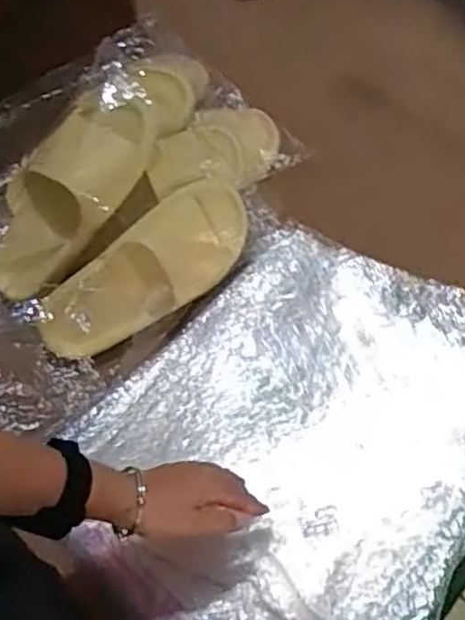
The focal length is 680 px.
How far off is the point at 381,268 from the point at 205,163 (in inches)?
8.87

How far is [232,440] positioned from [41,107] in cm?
45.3

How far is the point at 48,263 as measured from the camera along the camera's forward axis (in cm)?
76.6

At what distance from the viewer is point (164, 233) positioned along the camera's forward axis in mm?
726

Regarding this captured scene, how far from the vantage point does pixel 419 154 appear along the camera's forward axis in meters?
0.890

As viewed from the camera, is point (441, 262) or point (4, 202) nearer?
point (4, 202)

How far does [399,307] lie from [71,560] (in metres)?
0.422

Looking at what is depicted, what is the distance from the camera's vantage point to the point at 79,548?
0.643m

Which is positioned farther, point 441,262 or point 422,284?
point 441,262

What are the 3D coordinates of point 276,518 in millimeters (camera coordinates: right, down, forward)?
(41, 196, 640)

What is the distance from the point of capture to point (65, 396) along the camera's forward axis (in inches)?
27.76

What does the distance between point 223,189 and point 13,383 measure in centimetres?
30.3

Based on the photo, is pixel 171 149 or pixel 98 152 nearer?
pixel 98 152

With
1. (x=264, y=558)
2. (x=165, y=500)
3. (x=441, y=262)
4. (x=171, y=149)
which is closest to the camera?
(x=165, y=500)

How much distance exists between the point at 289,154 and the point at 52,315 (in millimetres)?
356

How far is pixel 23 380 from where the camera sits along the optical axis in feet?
2.311

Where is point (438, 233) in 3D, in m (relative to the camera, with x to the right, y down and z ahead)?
(0.270, -0.099, 0.901)

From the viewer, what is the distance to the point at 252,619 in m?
0.600

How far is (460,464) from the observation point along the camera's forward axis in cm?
64.8

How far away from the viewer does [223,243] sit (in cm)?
72.9

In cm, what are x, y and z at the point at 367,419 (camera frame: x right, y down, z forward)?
(13.6, 11.0, 68.5)

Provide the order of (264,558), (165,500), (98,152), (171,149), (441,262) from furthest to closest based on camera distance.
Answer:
(441,262)
(171,149)
(98,152)
(264,558)
(165,500)

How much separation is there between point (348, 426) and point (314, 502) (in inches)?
3.31
